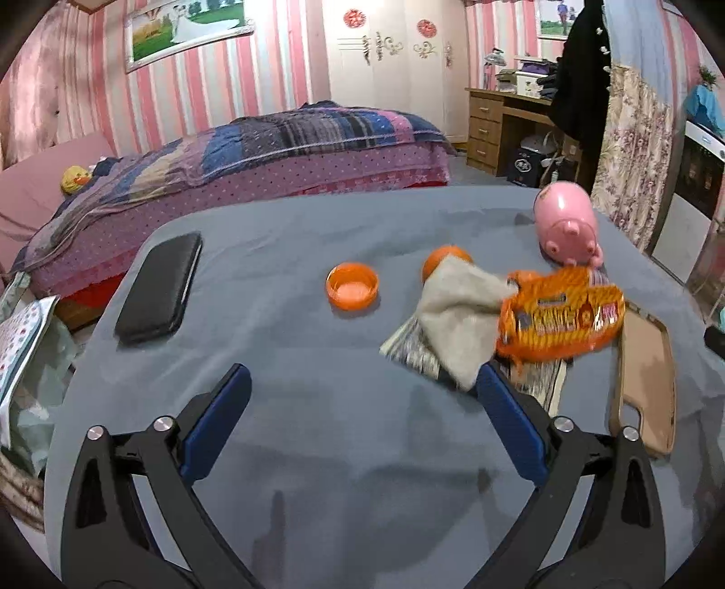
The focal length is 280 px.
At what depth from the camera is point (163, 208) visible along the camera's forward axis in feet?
2.623

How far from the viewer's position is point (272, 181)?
939 mm

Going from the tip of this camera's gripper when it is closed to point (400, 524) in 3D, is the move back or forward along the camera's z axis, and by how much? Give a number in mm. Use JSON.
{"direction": "back", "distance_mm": 32}

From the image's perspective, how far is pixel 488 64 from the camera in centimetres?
181.2

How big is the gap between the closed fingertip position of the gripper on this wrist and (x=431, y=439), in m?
0.061

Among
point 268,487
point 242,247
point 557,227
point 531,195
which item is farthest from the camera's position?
point 531,195

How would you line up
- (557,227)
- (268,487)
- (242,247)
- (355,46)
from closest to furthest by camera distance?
(268,487)
(557,227)
(242,247)
(355,46)

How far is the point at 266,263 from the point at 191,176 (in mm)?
829

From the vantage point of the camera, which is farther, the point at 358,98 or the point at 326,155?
the point at 358,98

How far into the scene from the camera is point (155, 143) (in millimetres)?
1960

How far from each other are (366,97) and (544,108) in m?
1.516

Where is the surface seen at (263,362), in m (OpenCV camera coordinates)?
(-0.067, 0.051, 0.178)

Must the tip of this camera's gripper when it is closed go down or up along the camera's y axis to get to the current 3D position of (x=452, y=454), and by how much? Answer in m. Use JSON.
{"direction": "down", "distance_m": 0.054}

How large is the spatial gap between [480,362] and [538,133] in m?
2.394

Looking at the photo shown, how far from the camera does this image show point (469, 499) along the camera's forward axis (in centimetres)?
10.4

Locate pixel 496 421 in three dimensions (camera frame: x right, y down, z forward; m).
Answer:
(0.049, 0.049, 0.086)

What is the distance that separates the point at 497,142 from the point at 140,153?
11.066 ft

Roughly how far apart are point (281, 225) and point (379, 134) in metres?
0.886

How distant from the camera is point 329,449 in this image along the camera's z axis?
133 millimetres

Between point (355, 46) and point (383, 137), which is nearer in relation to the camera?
point (383, 137)

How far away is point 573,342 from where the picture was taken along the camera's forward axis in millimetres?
156

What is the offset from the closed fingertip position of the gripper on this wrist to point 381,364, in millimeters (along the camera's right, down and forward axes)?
(12, 14, 45)

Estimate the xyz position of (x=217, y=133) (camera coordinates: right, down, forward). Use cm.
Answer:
(-84.5, -90.3, 129.5)

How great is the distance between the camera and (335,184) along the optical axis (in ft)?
3.423

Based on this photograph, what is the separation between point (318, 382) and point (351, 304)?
0.220ft

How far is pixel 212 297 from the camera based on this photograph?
232 millimetres

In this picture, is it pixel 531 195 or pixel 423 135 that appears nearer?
pixel 531 195
